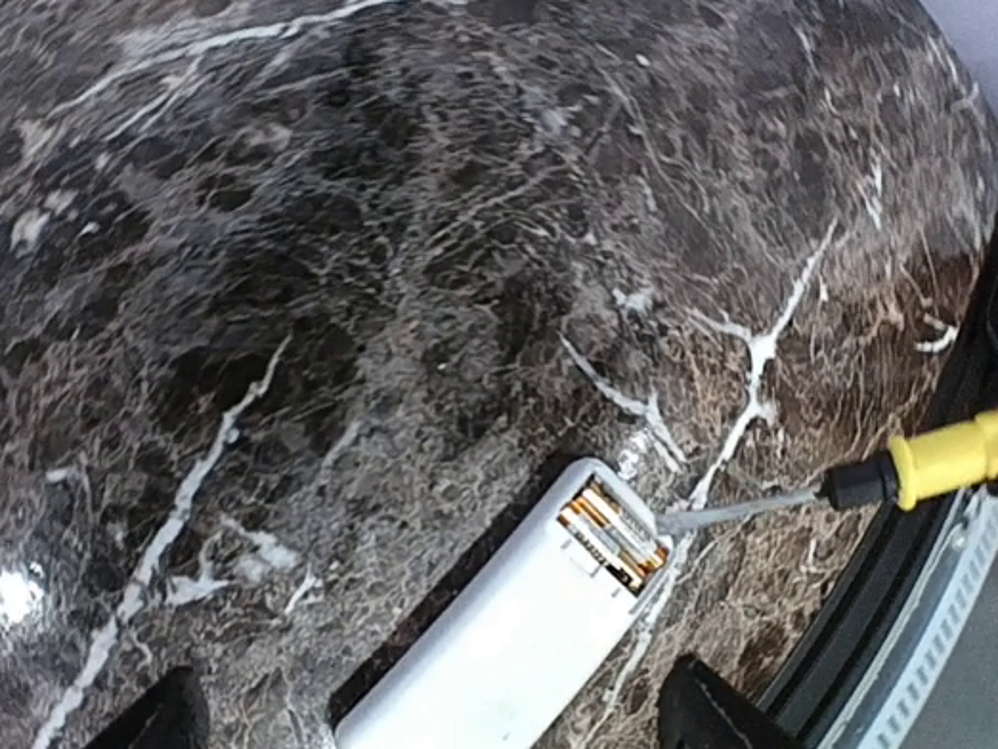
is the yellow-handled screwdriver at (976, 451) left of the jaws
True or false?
False.

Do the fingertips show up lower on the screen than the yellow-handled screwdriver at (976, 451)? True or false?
True.

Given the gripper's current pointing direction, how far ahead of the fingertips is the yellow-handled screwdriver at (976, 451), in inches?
1.6 in.

